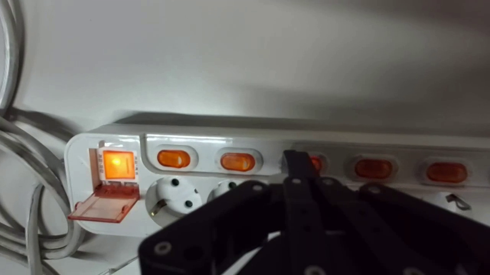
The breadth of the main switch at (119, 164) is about 2.3 cm.
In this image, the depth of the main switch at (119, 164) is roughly 19.1 cm.
